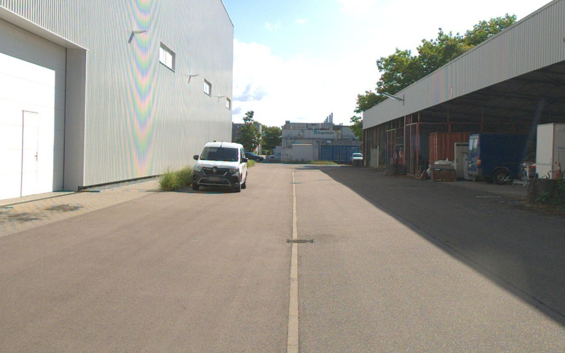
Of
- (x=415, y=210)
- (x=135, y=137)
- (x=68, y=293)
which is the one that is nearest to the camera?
(x=68, y=293)

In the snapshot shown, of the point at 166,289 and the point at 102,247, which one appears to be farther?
the point at 102,247

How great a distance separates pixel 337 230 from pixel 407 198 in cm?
852

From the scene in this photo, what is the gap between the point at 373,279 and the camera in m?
8.11

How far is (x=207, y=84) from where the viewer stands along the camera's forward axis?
2016 inches

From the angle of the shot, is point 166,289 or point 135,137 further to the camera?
point 135,137

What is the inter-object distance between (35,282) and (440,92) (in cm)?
2807

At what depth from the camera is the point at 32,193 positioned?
18702 mm

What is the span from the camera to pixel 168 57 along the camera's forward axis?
3526 cm

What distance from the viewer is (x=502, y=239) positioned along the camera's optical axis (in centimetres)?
1117

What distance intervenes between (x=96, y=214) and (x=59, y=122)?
7034 mm

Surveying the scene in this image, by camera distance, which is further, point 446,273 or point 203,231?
point 203,231

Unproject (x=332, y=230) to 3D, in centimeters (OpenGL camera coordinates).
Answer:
(104, -107, -1335)

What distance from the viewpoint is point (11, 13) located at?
50.9 ft

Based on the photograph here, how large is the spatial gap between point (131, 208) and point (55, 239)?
19.4 ft

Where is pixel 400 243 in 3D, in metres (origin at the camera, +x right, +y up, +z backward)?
(2.01, -1.10, -11.03)

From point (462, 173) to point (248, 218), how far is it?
21852 mm

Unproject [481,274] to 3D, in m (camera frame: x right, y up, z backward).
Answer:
(2.51, -1.18, -8.12)

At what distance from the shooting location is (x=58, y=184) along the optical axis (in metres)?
20.7

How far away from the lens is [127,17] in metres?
25.9

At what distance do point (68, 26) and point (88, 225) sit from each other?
886 cm

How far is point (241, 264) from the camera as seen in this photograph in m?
9.21

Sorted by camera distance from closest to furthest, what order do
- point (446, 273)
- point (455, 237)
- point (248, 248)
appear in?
point (446, 273) → point (248, 248) → point (455, 237)
